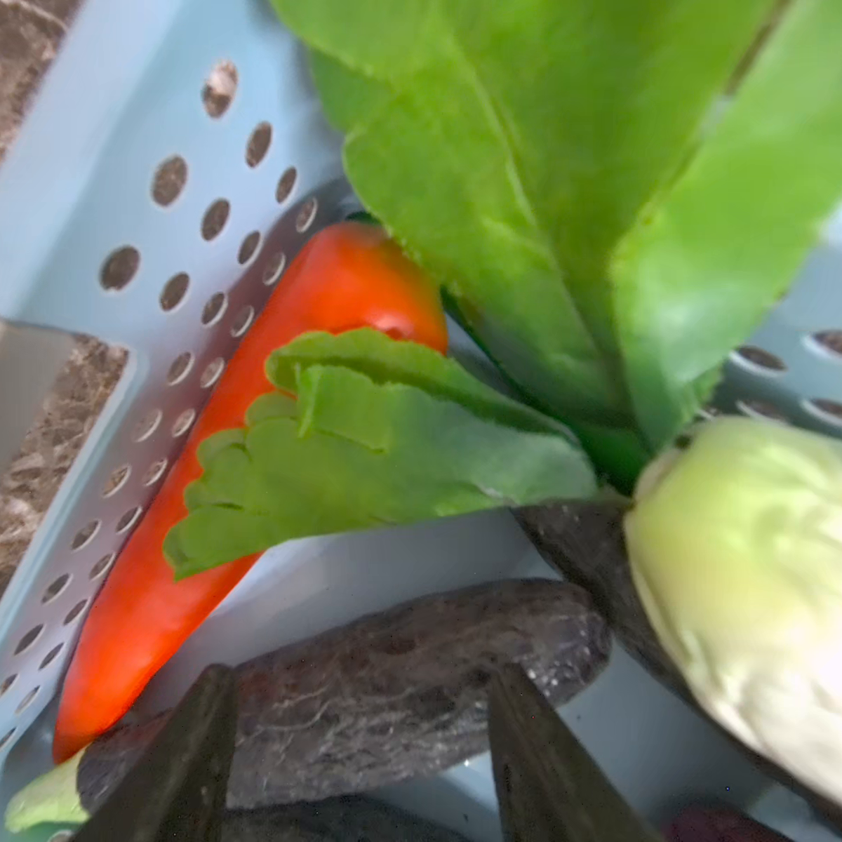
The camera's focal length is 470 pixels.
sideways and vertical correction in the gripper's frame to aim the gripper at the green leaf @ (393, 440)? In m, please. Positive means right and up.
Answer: 0.007, 0.047
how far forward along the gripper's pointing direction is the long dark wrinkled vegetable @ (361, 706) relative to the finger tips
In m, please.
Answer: 0.006
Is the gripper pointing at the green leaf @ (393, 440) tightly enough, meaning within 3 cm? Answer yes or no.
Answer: no
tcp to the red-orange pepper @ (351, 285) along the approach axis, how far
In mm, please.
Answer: 31
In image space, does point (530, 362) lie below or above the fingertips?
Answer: above
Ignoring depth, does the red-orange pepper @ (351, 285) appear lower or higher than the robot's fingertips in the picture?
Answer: higher
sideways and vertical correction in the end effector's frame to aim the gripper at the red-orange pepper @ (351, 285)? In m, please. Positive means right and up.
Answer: -0.001, 0.069
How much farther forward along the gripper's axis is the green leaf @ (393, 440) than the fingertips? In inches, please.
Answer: 0.5
